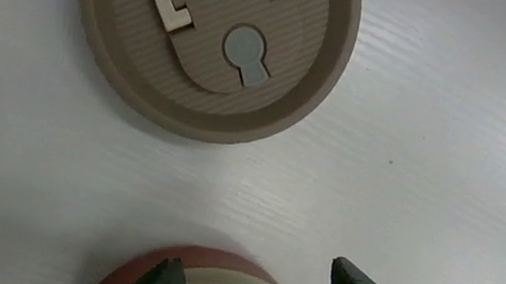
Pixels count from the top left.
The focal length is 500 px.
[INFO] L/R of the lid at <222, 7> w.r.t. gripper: left
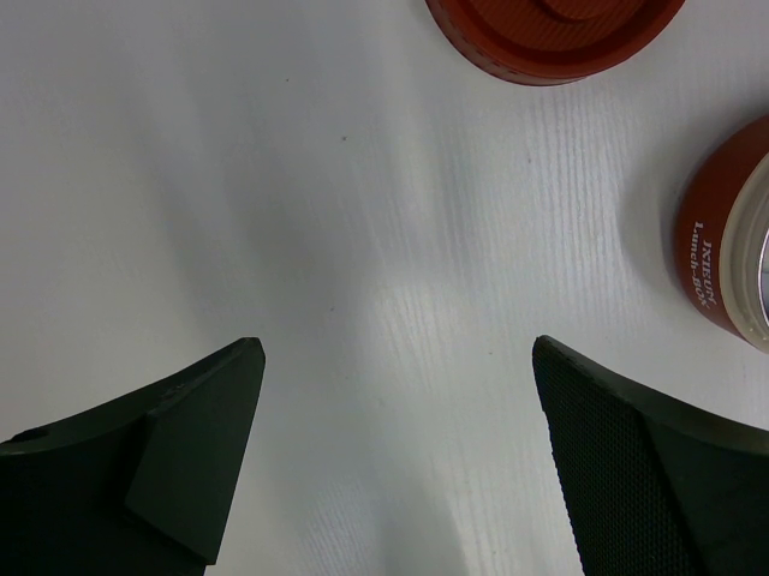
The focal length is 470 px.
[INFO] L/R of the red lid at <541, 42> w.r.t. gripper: right
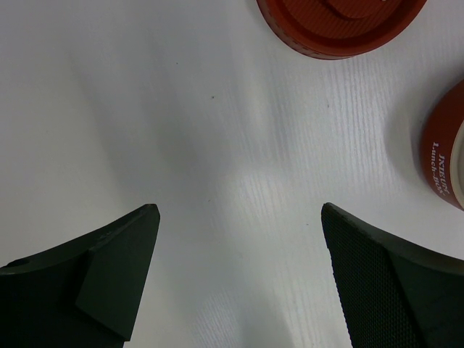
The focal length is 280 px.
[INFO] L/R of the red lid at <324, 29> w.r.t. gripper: right
